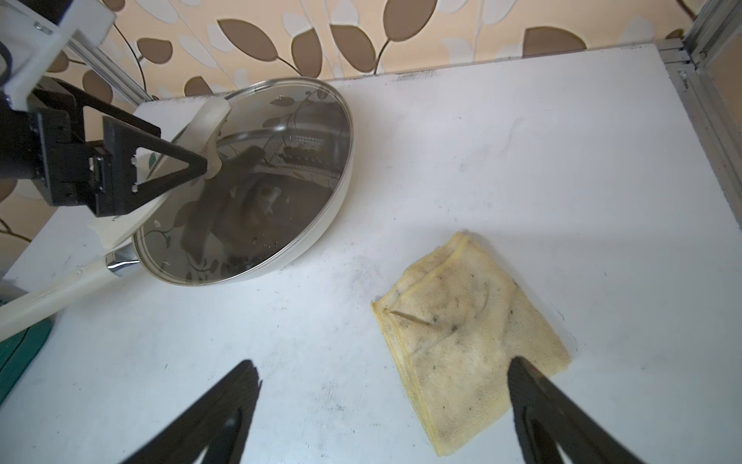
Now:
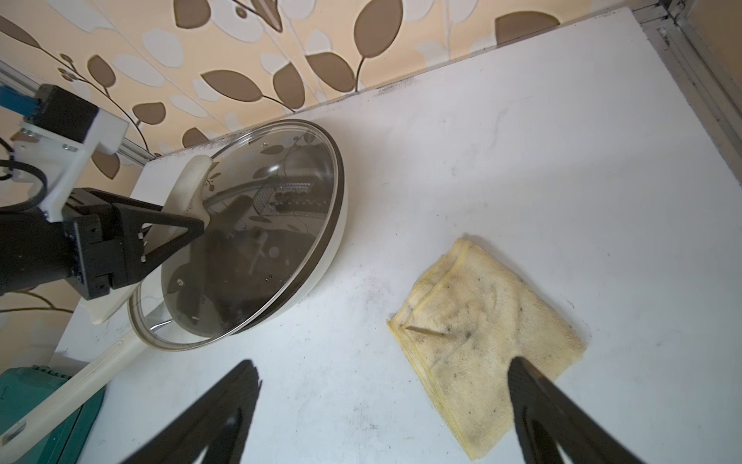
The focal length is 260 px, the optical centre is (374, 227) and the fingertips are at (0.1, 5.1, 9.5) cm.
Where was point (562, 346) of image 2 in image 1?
[549, 354]
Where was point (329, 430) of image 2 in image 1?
[292, 405]
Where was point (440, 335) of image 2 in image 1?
[425, 323]
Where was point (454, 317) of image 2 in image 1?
[442, 308]
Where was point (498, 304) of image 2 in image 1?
[489, 303]
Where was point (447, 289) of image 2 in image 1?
[439, 280]
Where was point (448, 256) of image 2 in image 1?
[445, 248]
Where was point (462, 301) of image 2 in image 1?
[453, 294]
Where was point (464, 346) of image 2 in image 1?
[448, 339]
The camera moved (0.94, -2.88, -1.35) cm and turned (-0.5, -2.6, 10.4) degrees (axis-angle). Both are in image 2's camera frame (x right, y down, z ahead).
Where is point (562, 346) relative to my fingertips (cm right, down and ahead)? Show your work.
In image 1: (549, 354)
Lens distortion: small
Corrected for the turn = (549, 354) rotated by (0.5, 2.6, -10.4) degrees = (587, 320)
Shift in y = 320 - 346 = -26 px
Pixels from centre = 320 - 227 = 93 px
Depth = (focal length * move down - pixels from centre * move ahead) / shift = (260 * (-2.88) - 93 * (-1.35)) / (-26) = (-748.8 - (-125.55)) / (-26) = -623.25 / (-26) = 24.0 cm
Right of the camera ≈ 17.3 cm
Down from the camera ≈ 10.2 cm
Offset = (right, down, depth) - fingertips = (17.3, 10.2, 24.0) - (0.1, 5.1, 9.5) = (17.2, 5.1, 14.5) cm
Would the fingertips close on that exact spot? no
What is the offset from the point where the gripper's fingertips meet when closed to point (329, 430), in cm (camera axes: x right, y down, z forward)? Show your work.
In image 1: (292, 405)
Lens distortion: small, but non-square pixels can throw off triangulation
Depth ≈ 29.6 cm
Right of the camera ≈ -5.2 cm
Down from the camera ≈ 21.6 cm
Offset = (right, down, depth) - fingertips = (-5.2, 21.6, 29.6) - (0.1, 5.1, 9.5) = (-5.3, 16.5, 20.1) cm
Would the fingertips close on that exact spot? no
